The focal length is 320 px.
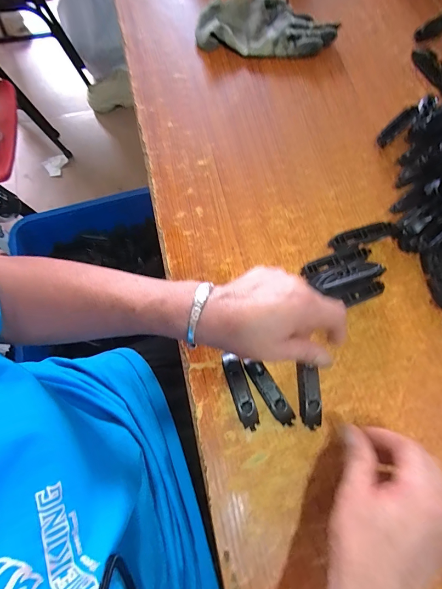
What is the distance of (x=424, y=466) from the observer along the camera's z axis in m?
0.235

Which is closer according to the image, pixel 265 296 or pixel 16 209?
pixel 265 296

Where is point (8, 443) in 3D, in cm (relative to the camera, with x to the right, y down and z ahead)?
(-13.5, 9.5, 20.6)

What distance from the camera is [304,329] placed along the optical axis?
26.9 centimetres

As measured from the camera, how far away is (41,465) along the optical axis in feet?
0.728

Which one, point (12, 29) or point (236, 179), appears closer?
point (236, 179)

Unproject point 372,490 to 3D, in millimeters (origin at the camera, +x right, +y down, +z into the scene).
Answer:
(111, 143, 237)

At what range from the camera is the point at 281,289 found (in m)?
0.266

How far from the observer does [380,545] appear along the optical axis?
0.205m

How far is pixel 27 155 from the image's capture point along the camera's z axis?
1297 mm

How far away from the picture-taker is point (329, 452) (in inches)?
12.22

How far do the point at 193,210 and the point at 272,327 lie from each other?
0.673 feet

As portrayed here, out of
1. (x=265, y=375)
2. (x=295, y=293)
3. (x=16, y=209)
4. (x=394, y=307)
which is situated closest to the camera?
(x=295, y=293)

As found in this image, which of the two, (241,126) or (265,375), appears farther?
(241,126)

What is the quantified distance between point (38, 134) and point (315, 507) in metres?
1.444

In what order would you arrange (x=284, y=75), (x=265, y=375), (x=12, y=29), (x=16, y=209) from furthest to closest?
(x=12, y=29), (x=16, y=209), (x=284, y=75), (x=265, y=375)

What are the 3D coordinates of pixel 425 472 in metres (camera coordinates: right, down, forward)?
(0.146, 0.127, 0.231)

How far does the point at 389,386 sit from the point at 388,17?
0.584 meters

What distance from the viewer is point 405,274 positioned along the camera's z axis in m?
0.373

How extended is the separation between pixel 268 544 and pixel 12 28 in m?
1.825

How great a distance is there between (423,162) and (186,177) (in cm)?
28.7

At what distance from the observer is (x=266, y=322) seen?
25.7 centimetres

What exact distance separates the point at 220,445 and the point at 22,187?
1229 millimetres
